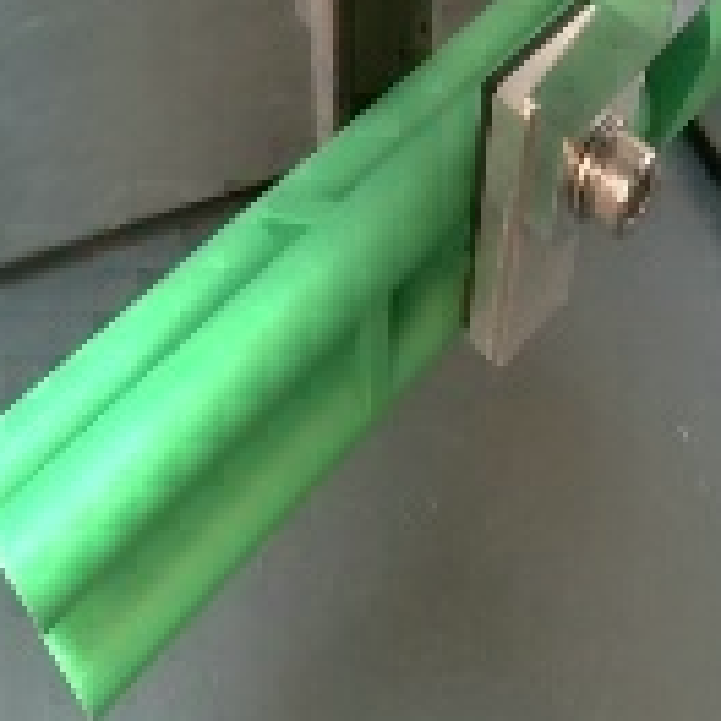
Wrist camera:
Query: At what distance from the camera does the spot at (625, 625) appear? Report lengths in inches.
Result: I'd say 8.7 inches.
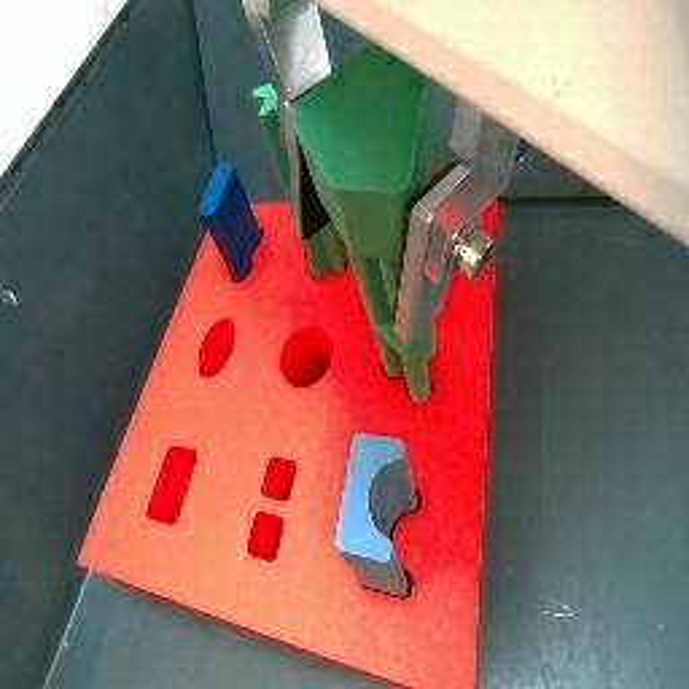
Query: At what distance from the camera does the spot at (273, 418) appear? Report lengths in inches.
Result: I'd say 10.2 inches.
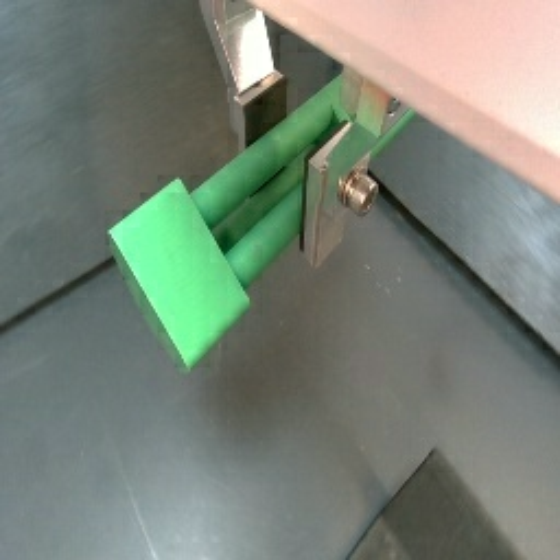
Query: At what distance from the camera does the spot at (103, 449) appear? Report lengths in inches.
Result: I'd say 7.7 inches.
